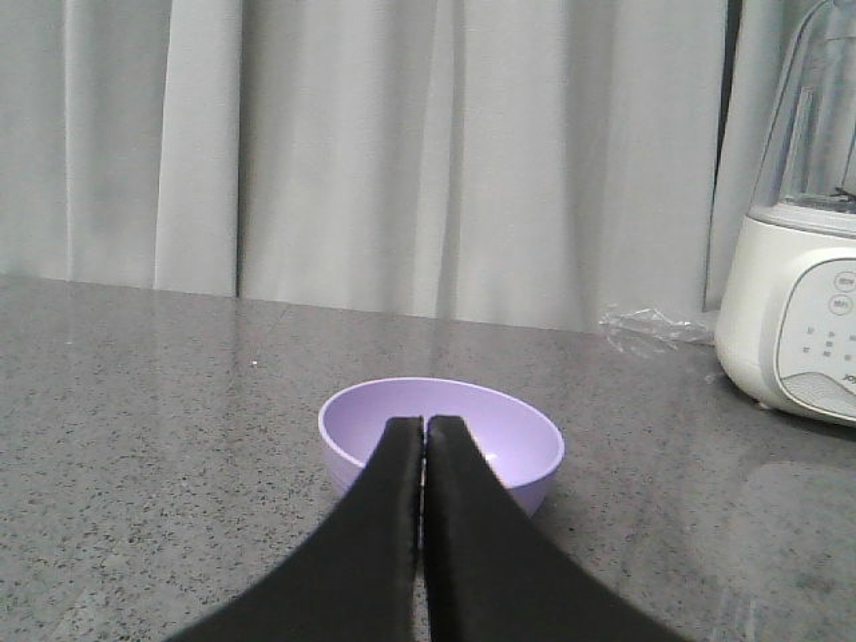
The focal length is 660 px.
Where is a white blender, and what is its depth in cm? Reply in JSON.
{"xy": [799, 241], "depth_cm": 54.9}
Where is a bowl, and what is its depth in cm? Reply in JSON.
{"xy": [503, 434], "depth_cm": 40.8}
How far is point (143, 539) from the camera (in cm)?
33.6
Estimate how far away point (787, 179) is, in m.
0.659
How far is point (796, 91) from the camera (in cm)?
63.6
